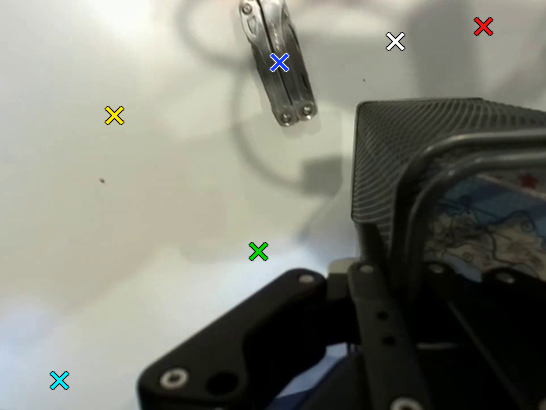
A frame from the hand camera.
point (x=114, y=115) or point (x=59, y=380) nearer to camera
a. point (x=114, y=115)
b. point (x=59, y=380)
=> a
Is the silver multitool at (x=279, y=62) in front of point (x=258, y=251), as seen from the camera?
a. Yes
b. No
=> a
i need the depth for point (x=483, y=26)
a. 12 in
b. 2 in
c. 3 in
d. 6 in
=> a
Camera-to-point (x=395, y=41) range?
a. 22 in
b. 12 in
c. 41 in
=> b
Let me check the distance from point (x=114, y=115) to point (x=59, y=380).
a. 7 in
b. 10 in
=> b
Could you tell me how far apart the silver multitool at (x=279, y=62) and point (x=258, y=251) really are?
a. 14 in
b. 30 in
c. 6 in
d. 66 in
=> c
